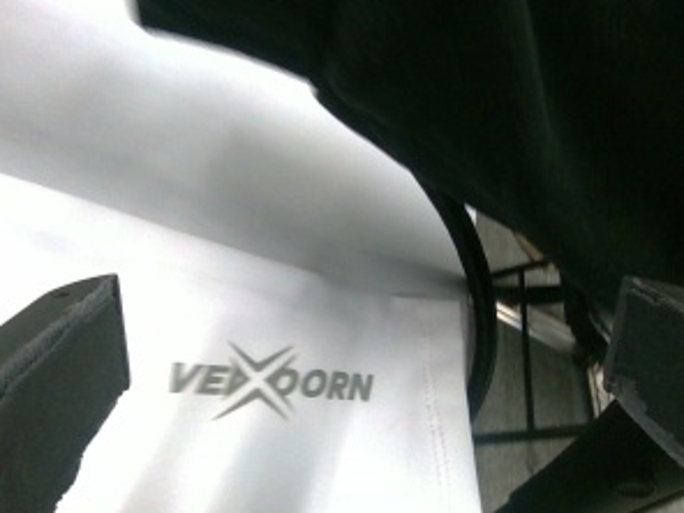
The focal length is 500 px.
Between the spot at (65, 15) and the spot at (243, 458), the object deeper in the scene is the spot at (65, 15).
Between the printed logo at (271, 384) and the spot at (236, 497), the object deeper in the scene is the printed logo at (271, 384).
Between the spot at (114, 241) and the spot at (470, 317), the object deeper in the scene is the spot at (470, 317).
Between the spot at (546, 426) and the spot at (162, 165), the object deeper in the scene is the spot at (546, 426).
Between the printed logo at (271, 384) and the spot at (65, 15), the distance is 19.1 cm.
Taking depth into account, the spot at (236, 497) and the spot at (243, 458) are 1.1 cm apart.
